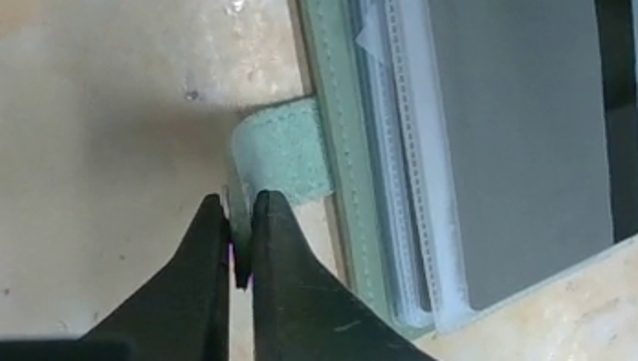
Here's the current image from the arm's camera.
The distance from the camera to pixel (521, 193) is 182 millimetres.
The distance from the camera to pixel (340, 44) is 159 millimetres.
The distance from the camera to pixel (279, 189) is 167 millimetres.
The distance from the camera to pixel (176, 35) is 148 millimetres.
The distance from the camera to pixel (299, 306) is 93 millimetres.
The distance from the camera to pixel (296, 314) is 91 millimetres.
